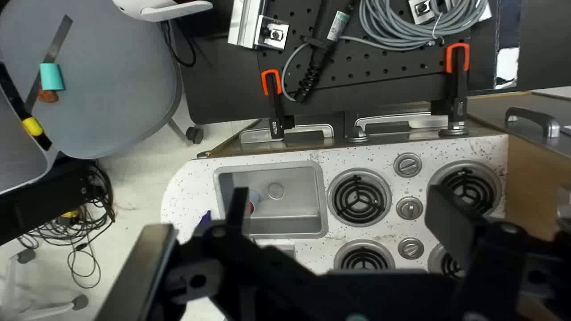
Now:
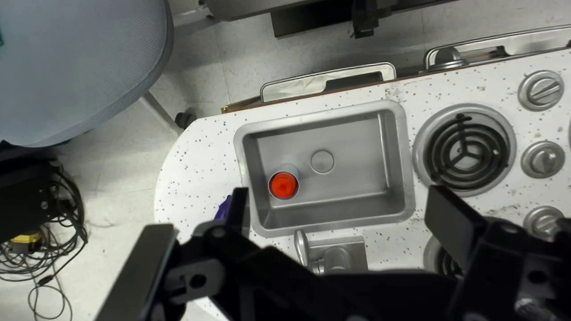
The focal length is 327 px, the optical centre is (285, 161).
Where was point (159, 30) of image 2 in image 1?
[170, 87]
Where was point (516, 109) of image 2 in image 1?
[392, 175]
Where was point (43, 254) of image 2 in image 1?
[80, 226]
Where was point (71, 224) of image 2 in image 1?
[102, 206]
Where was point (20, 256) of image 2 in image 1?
[63, 226]
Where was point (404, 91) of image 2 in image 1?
[322, 156]
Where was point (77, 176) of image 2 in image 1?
[109, 169]
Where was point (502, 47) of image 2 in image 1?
[407, 122]
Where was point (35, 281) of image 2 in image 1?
[73, 246]
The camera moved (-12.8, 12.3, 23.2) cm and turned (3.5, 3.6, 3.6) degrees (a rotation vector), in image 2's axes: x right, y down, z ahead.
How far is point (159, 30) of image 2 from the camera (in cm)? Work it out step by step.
In image 1: (170, 87)
Lens distortion: small
With the camera's turn undone = (170, 87) rotated by (-3.5, -3.6, -3.6) degrees = (144, 114)
Shift in y = 114 - 30 = 84 px
Pixels from centre = 114 - 161 = -47 px
Depth = (focal length * move down - pixels from centre * move ahead) / shift = (327 * 12.3 - (-47) * 23.2) / 84 = (4022.1 - (-1090.4)) / 84 = 5112.5 / 84 = 60.9 cm
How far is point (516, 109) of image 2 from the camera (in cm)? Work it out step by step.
In image 1: (392, 175)
Lens distortion: small
With the camera's turn undone = (392, 175) rotated by (-3.5, -3.6, -3.6) degrees = (371, 189)
Shift in x = 371 - 516 = -145 px
Pixels from centre = 371 - 285 = 86 px
Depth = (focal length * move right - pixels from centre * move ahead) / shift = (327 * (-12.8) - 86 * 23.2) / (-145) = (-4185.6 - 1995.2) / (-145) = -6180.8 / (-145) = 42.6 cm
